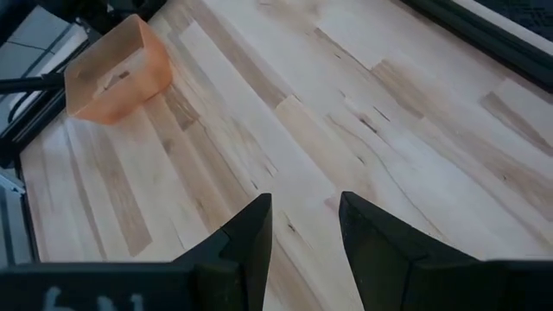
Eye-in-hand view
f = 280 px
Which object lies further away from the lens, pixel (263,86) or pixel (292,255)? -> pixel (263,86)
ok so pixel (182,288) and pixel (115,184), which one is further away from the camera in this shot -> pixel (115,184)
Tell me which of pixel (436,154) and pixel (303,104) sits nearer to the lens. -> pixel (436,154)
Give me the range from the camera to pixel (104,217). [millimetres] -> 472 mm
